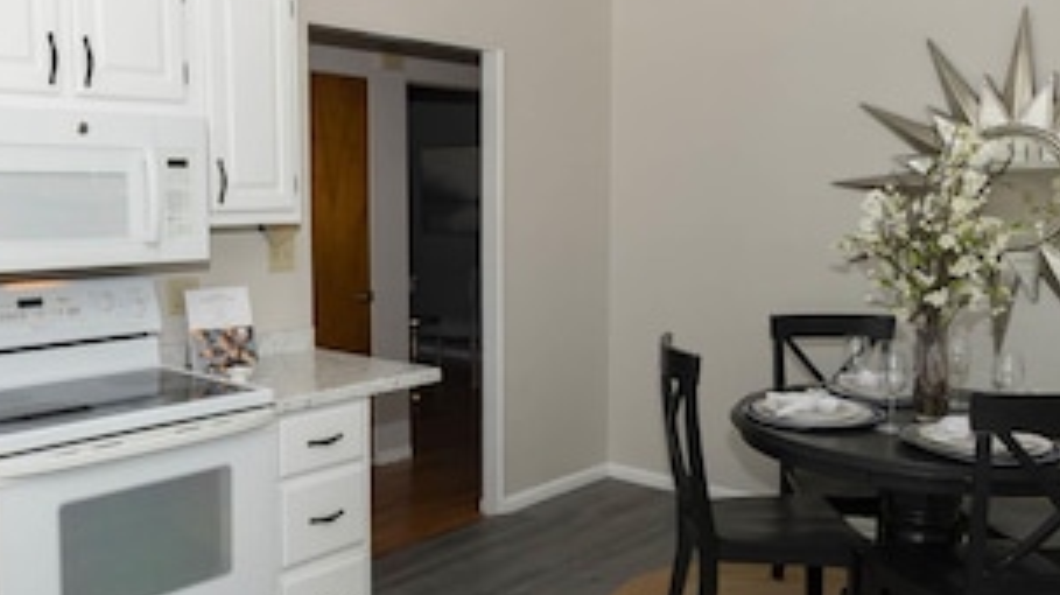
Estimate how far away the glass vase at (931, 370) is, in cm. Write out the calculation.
Endpoints: (935, 309), (930, 419)
Real span ≈ 32.8 cm
Apparent span = sqrt((935 - 930)^2 + (419 - 309)^2) = 110 px
Focal length ≈ 1000 px
Depth = focal length * real span / apparent span = 1000 * 32.8 / 110 = 298.2 cm
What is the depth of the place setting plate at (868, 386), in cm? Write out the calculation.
Endpoints: (828, 383), (910, 395)
Real span ≈ 26.8 cm
Apparent span = sqrt((910 - 828)^2 + (395 - 383)^2) = 83 px
Depth = focal length * real span / apparent span = 1000 * 26.8 / 83 = 322.9 cm
